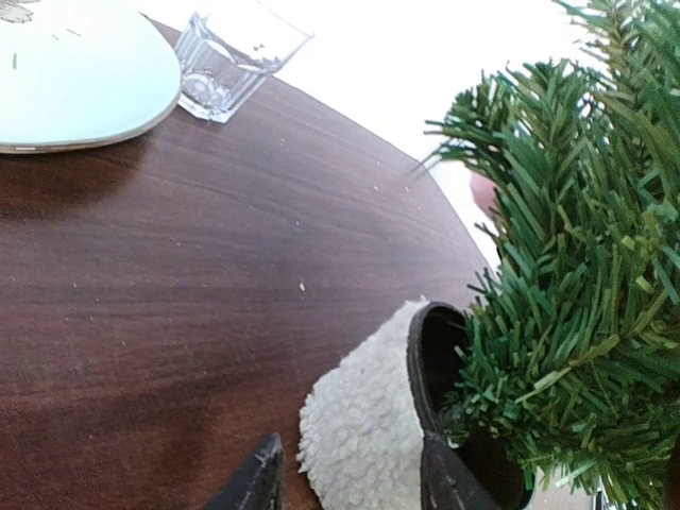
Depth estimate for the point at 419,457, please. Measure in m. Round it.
Looks like 0.10 m.
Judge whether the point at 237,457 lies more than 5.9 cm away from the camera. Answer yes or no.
yes
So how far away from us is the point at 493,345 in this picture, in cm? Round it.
Roughly 11 cm from the viewpoint.
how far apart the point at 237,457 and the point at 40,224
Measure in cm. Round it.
roughly 12 cm
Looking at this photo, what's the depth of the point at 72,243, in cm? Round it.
The depth is 11 cm.
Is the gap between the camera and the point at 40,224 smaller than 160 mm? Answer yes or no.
yes
